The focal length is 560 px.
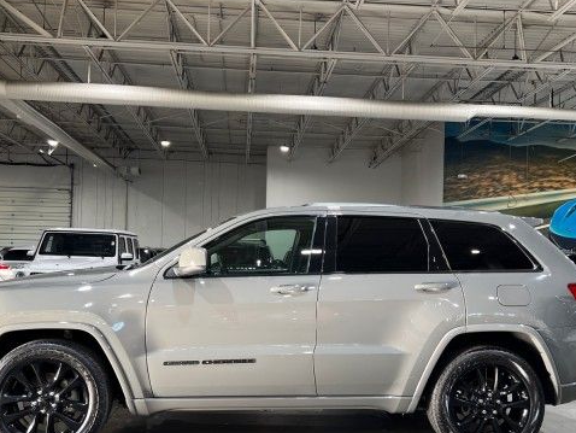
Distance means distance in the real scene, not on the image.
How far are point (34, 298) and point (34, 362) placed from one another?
45 centimetres

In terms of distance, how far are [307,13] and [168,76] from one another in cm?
528

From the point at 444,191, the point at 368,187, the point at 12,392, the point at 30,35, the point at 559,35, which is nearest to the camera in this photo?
the point at 12,392

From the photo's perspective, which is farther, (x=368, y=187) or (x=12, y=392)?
(x=368, y=187)

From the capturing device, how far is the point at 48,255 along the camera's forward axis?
9.78 meters

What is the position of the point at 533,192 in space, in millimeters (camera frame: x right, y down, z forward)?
(8797, -853, 20063)

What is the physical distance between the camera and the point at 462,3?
1033 centimetres

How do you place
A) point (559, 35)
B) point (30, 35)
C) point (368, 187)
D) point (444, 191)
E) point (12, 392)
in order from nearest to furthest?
point (12, 392)
point (30, 35)
point (559, 35)
point (444, 191)
point (368, 187)

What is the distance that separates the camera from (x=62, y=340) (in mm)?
3865

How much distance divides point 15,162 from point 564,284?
26002 millimetres

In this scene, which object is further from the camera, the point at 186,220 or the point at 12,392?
the point at 186,220

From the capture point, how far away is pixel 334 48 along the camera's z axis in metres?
12.4

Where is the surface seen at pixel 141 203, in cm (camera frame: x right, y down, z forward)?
(-689, -61, 2618)

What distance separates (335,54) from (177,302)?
8.73 metres

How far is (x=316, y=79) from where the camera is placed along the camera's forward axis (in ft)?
50.6

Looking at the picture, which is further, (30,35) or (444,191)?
(444,191)

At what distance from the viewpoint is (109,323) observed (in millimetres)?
3759

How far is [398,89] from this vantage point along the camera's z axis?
1681 cm

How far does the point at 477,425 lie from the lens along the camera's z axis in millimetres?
3950

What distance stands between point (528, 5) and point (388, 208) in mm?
9052

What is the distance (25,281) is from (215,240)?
1390mm

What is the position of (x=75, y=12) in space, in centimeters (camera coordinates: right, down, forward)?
(-455, -435, 1212)

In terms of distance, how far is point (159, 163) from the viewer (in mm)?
26244
